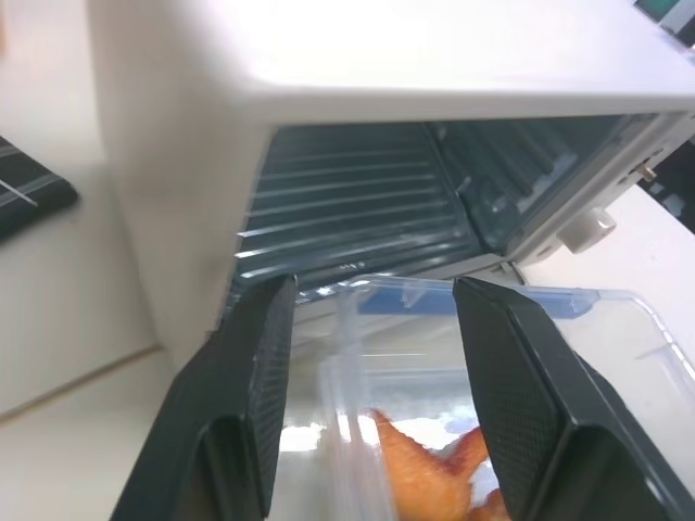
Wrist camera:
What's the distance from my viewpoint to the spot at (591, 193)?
Estimated at 25.3 centimeters.
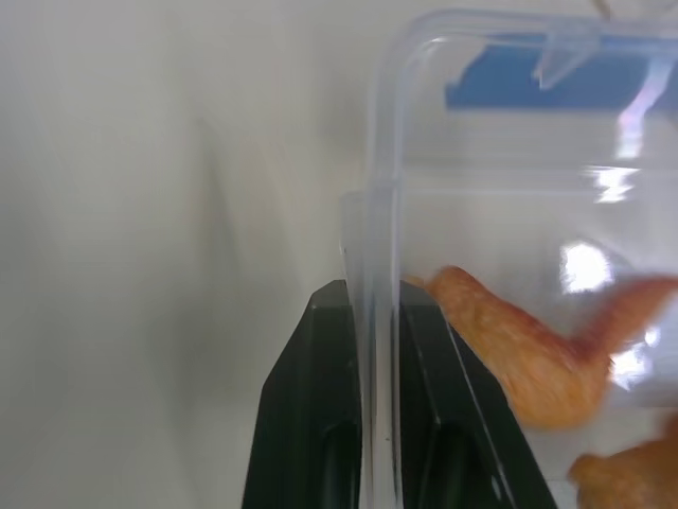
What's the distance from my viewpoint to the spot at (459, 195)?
Estimated at 12.9 centimeters.
